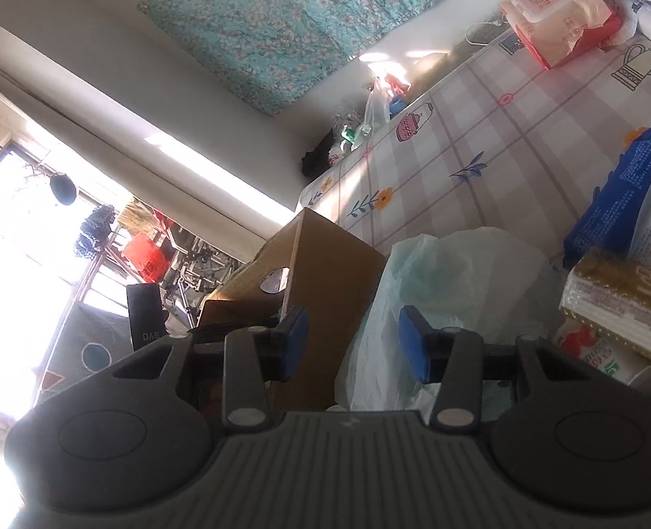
more distant: the surface at (349, 302) or the surface at (182, 261): surface at (182, 261)
more distant: the surface at (172, 43) or the surface at (385, 50): surface at (172, 43)
more distant: the surface at (297, 236) or the surface at (184, 372): surface at (297, 236)
estimated depth of the surface at (277, 162) (centimeters): 210
